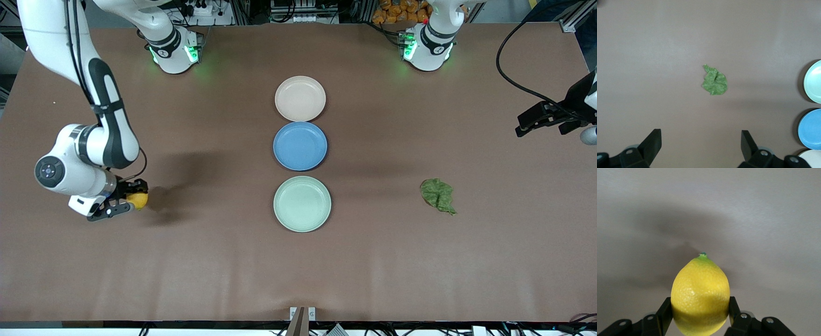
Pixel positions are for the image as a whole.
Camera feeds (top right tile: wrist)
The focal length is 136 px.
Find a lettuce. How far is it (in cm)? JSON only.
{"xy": [715, 80], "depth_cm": 59.8}
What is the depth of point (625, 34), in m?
0.581
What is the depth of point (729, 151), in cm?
64.7
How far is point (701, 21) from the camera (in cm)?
57.2
